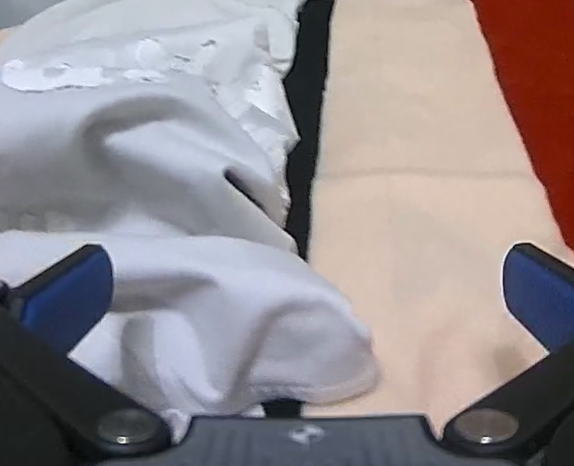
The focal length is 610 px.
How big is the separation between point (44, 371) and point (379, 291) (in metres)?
0.166

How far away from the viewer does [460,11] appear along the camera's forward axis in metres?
0.447

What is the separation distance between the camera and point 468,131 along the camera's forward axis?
32.1cm

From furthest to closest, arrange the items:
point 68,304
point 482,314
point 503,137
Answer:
point 503,137 → point 482,314 → point 68,304

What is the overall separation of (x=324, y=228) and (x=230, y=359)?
0.101m

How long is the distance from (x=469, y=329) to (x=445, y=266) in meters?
0.035

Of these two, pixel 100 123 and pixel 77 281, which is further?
pixel 100 123

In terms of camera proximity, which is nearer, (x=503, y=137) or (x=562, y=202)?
(x=562, y=202)

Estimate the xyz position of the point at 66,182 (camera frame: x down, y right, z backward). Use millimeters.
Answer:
(-13, -67, -178)

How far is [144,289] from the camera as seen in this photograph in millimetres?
160

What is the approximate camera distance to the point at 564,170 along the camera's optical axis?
0.929 ft

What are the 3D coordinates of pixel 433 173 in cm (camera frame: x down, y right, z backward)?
(-2.8, 7.0, -28.7)

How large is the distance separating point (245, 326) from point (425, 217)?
0.121m

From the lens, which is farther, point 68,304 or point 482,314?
point 482,314

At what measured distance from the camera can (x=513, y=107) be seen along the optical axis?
33.6 cm

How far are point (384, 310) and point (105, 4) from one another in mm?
380

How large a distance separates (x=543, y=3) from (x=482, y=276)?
0.316 m

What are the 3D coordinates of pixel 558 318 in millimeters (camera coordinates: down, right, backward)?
(18, 51, -109)

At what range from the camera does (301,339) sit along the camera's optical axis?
17.4cm

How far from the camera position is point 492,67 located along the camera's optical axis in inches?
14.95

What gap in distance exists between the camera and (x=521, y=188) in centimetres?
27.6

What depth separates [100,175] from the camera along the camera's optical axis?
0.181 meters

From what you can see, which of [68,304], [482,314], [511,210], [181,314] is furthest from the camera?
[511,210]
